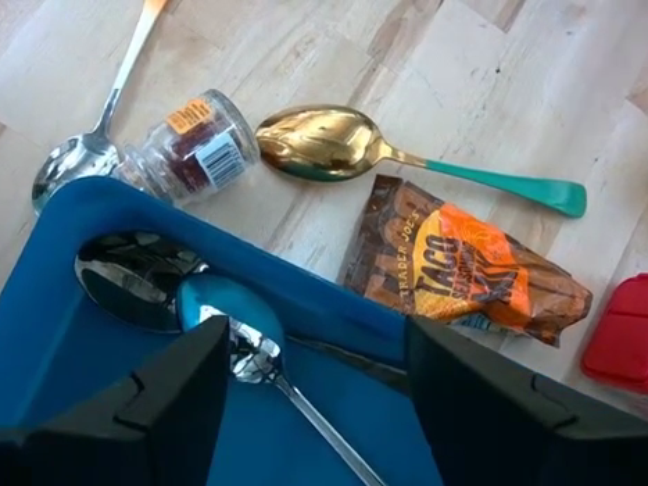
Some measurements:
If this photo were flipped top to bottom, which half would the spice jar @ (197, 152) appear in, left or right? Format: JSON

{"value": "left"}

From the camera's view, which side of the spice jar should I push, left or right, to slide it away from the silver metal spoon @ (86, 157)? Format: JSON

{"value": "left"}

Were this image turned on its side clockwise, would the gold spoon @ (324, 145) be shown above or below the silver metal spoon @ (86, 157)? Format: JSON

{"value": "below"}

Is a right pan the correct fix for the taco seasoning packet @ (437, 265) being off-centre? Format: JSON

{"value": "yes"}

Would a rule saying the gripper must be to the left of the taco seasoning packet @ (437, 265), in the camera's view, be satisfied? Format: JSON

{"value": "yes"}

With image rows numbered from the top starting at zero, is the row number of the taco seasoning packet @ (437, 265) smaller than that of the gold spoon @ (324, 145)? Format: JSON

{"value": "no"}

